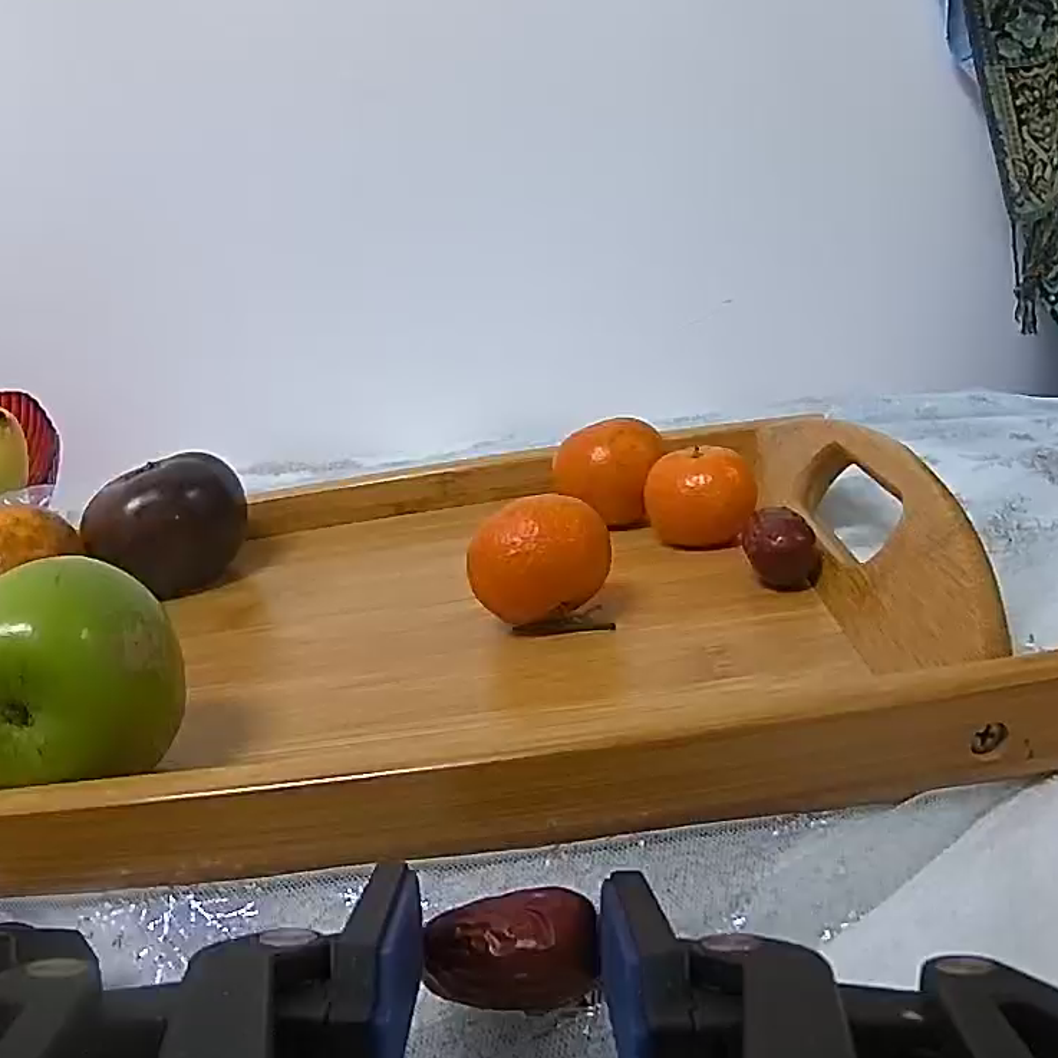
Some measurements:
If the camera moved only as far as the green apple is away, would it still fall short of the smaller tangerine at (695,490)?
Yes.
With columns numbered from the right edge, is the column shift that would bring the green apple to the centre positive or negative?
Negative.
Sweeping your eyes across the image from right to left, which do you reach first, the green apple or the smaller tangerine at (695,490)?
The smaller tangerine.
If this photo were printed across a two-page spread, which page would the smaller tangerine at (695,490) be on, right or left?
Right.
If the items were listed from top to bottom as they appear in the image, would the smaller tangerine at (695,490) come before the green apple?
Yes.
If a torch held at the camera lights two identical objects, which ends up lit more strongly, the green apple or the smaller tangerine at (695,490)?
The green apple.
